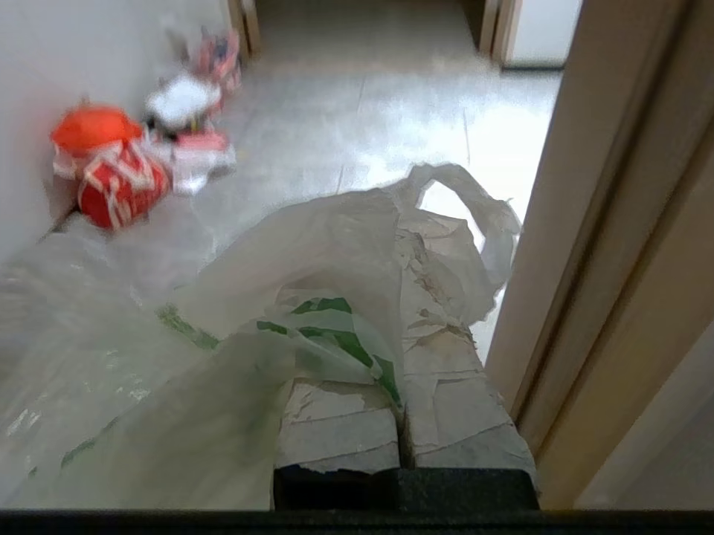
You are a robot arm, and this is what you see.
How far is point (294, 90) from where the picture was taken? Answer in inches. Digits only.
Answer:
79.7
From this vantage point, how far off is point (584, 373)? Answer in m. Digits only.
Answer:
0.476
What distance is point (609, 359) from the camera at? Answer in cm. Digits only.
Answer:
44.7
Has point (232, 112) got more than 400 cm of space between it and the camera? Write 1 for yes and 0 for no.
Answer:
0
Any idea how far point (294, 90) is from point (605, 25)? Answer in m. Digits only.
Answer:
1.769
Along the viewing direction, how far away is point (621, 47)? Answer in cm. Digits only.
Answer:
37.9
